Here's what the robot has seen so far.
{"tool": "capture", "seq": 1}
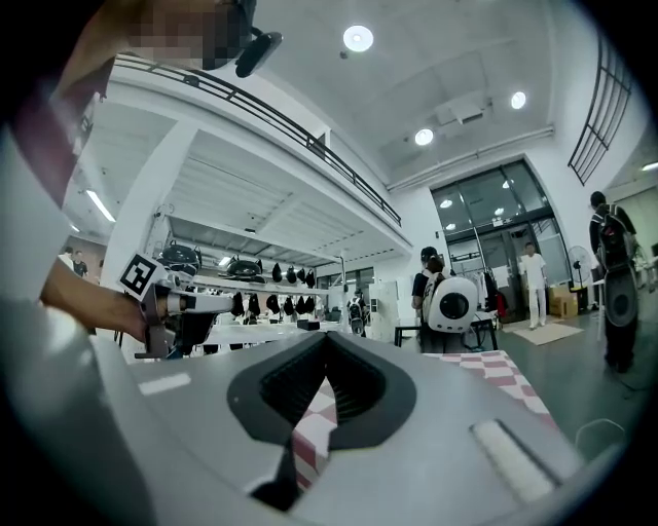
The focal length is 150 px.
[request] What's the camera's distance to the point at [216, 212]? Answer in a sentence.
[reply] As far as I can tell, the point at [216, 212] is 2.62 m from the camera.
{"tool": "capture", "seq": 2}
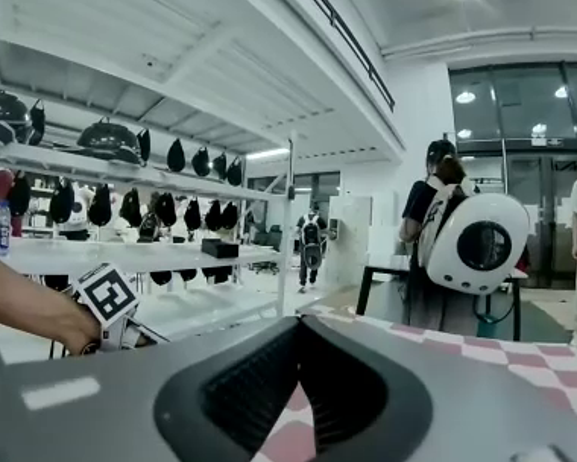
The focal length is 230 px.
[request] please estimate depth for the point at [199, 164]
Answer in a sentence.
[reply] The camera is separated from the point at [199, 164] by 1.78 m.
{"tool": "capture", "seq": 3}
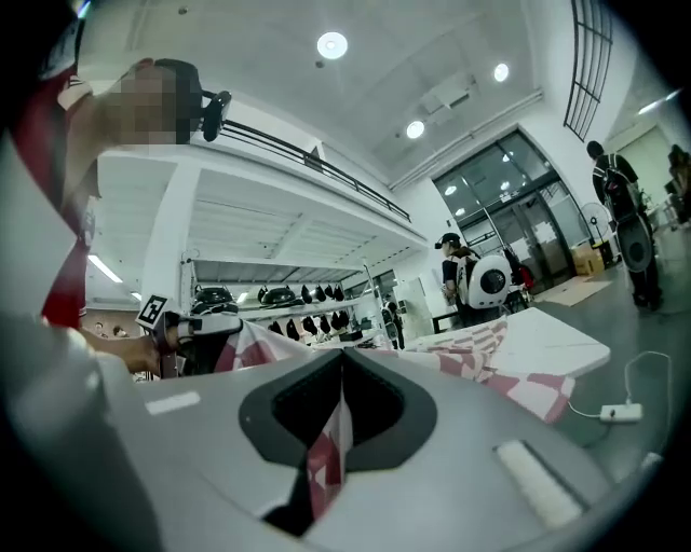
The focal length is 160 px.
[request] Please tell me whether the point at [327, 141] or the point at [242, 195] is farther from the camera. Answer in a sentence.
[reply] Of the point at [327, 141] and the point at [242, 195], the one with the larger depth is the point at [327, 141].
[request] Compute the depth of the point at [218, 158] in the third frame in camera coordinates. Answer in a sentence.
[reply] The estimated depth of the point at [218, 158] in the third frame from the camera is 1.22 m.
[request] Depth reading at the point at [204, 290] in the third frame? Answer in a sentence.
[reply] The point at [204, 290] in the third frame lies at roughly 1.00 m from the camera.
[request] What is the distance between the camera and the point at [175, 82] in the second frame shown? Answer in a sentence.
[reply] The z-distance from the camera to the point at [175, 82] in the second frame shown is 2.17 m.
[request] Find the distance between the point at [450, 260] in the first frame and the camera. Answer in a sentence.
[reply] From the lens, the point at [450, 260] in the first frame is about 3.85 m away.
